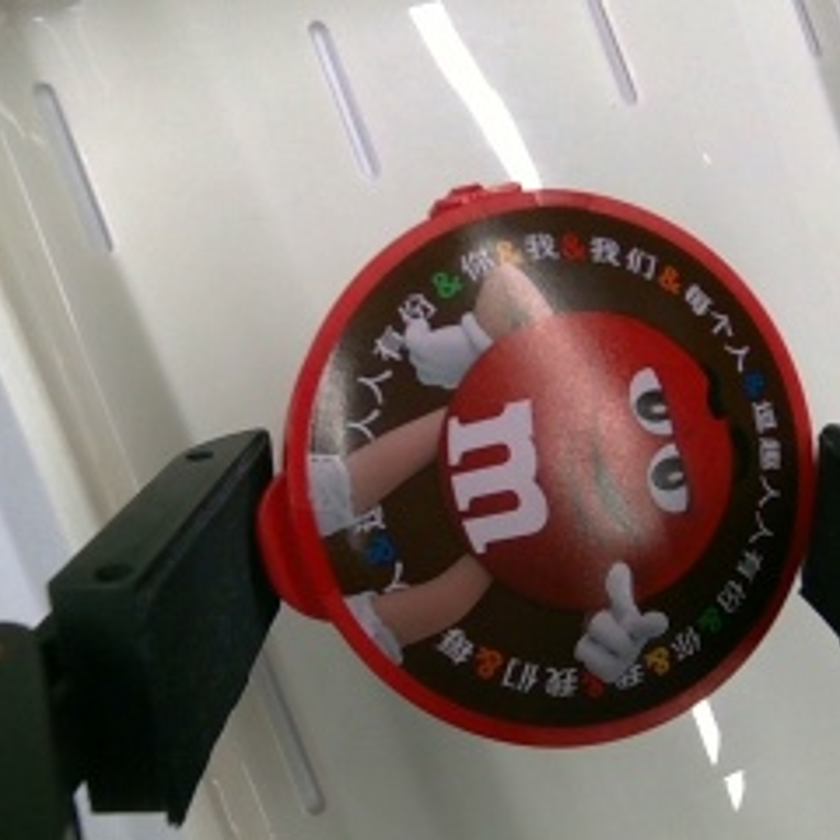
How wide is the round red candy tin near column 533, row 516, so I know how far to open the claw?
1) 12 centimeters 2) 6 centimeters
2) 6 centimeters

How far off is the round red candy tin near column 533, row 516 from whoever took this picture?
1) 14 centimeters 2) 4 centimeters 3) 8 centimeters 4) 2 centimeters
3) 8 centimeters

